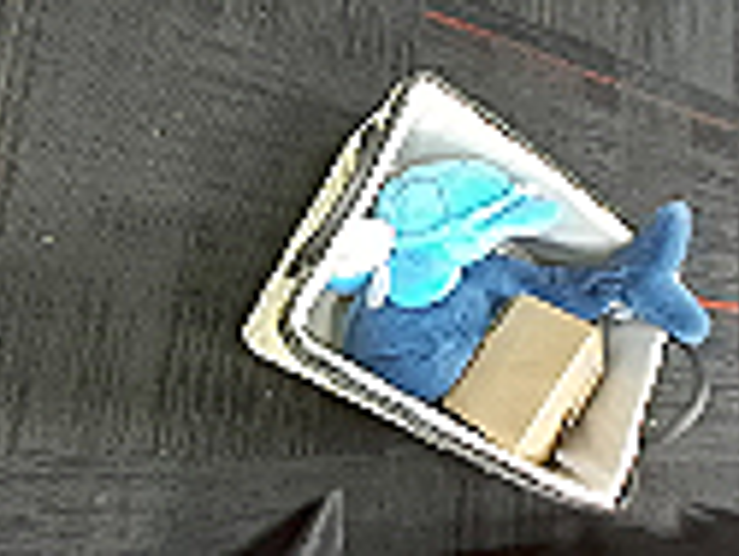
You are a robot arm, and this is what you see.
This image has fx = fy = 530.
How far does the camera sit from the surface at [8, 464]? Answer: 19.2 in
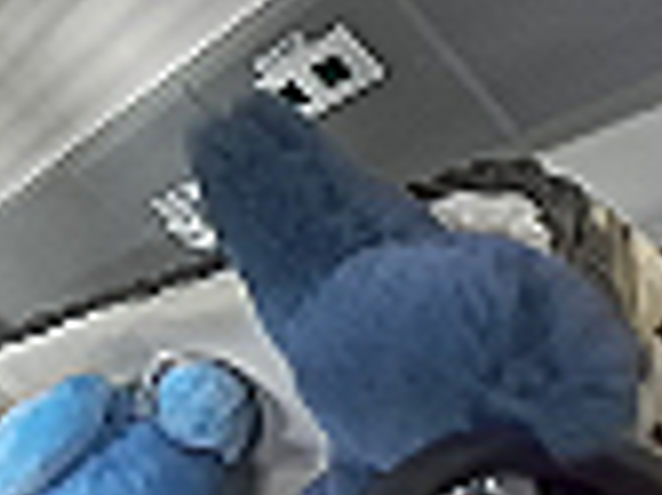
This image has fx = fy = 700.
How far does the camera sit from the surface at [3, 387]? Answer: 15.4 in
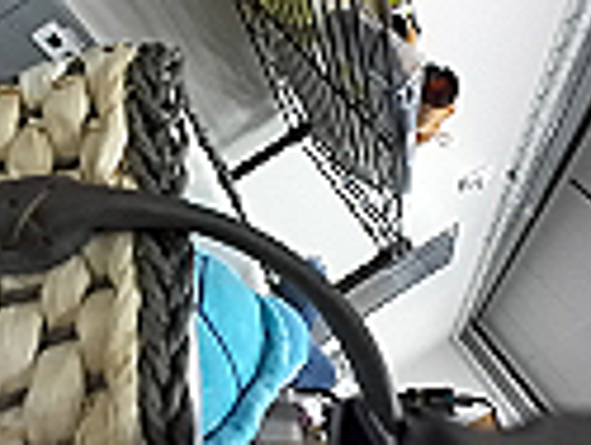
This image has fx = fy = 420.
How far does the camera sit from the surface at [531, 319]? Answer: 116.8 in
